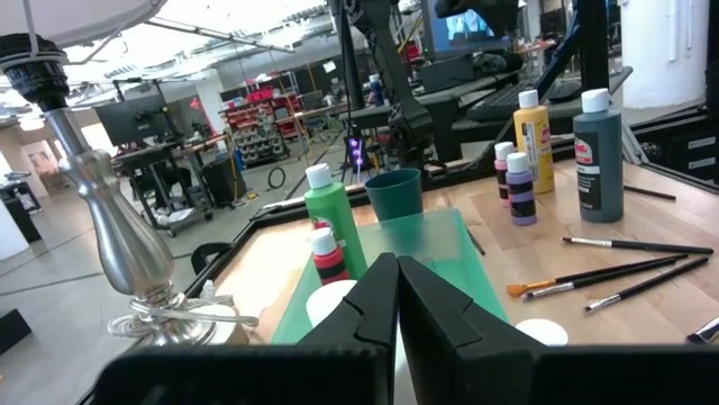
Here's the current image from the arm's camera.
Before grasping the magenta paint bottle seen at [520, 178], does the gripper need to go left?
Answer: No.
If I wanted my jaws lined up with the white cap seen at [595, 97], how far would I slide sideways (mm)?
Answer: 269 millimeters to the right.
How much approach distance remains between the fingertips and the red bottle seen at [328, 259] (mm)?
Answer: 264 millimeters.
How far across, left or right, is the red bottle seen at [328, 259] from the jaws (mm)?
Answer: 49 millimeters to the left.
